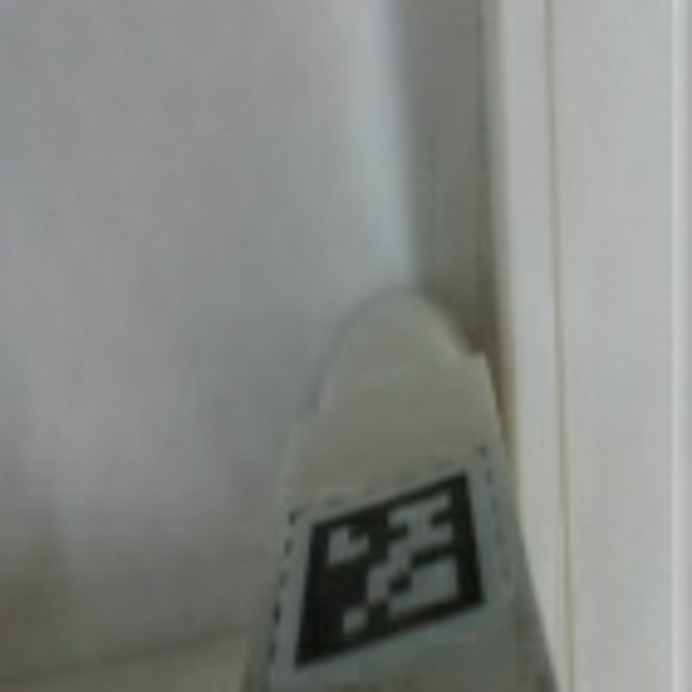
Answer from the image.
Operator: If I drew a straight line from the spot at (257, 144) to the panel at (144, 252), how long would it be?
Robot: I get 2.4 centimetres.
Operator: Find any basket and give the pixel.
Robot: No basket in view, so I can't say.
